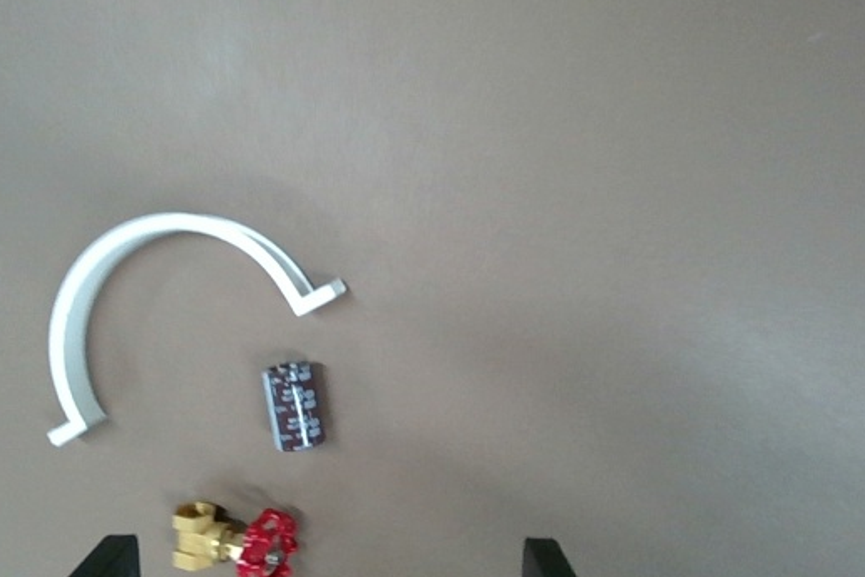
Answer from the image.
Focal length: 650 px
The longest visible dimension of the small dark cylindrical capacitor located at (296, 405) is 4.9 cm.
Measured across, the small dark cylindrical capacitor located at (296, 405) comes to 2.9 cm.
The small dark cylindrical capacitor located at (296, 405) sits 36.3 cm from the camera.
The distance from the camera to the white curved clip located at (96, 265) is 37.3 cm.
